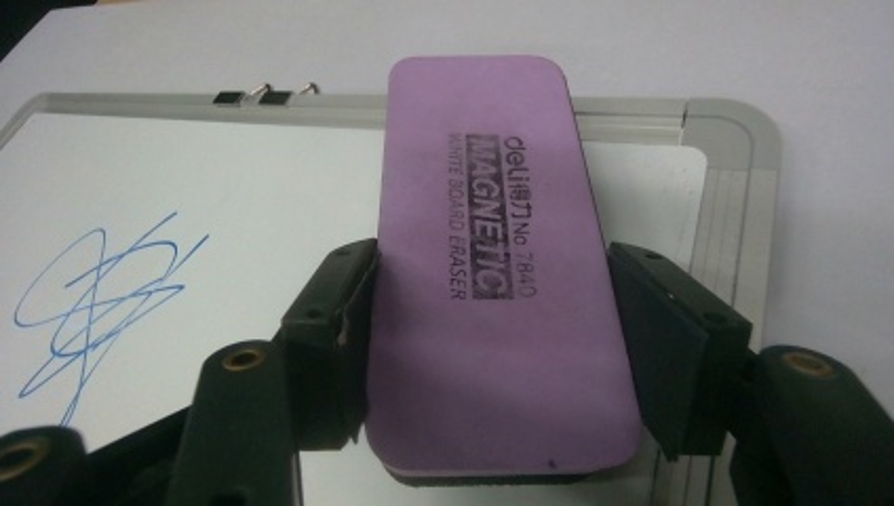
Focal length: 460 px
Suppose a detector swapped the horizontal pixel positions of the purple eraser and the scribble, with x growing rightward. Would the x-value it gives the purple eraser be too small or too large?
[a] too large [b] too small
b
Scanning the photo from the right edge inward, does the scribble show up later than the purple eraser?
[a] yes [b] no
a
